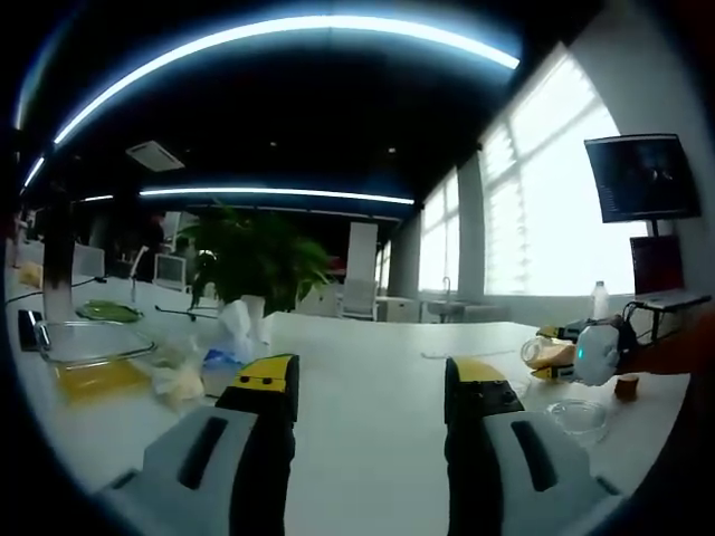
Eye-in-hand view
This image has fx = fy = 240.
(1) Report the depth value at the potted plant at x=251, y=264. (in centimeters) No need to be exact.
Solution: 40 cm
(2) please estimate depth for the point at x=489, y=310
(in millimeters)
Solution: 1878 mm
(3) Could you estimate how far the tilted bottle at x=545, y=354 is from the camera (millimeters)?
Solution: 296 mm
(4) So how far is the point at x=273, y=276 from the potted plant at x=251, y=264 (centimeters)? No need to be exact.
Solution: 5 cm
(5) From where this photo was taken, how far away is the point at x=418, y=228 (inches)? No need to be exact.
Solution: 189 in
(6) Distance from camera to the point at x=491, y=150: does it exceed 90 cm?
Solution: yes
